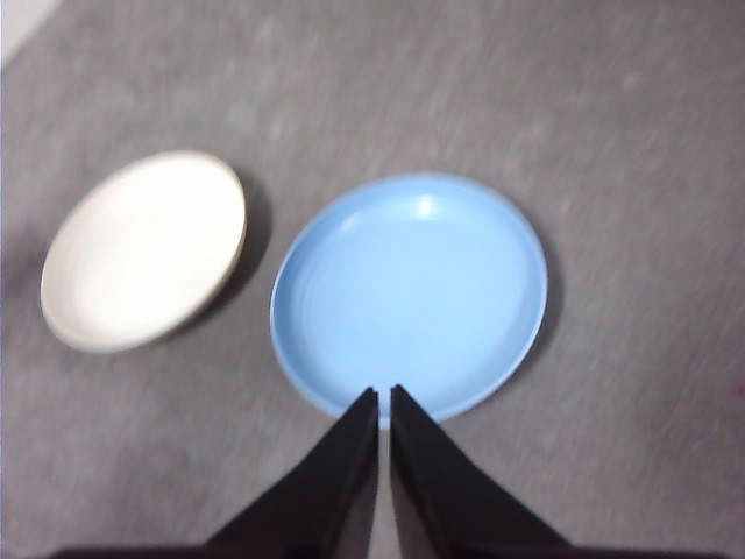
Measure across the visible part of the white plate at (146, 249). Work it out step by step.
True size ≈ 20.0 cm
Edge pixels: (58, 337), (229, 166)
Size in the image = sqrt((229 - 58)^2 + (337 - 166)^2) = 242 px
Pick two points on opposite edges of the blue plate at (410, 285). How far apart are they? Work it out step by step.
True size ≈ 19.9 cm
Edge pixels: (270, 313), (546, 284)
Size in the image = sqrt((546 - 270)^2 + (313 - 284)^2) = 278 px
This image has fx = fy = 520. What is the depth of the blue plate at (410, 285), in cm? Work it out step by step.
Depth = focal length * true size / size in the image = 520 * 19.9 / 278 = 37.2 cm
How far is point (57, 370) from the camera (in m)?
0.45
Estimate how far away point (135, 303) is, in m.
0.46
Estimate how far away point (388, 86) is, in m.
0.52
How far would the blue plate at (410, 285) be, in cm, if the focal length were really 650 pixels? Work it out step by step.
Depth = focal length * true size / size in the image = 650 * 19.9 / 278 = 46.5 cm
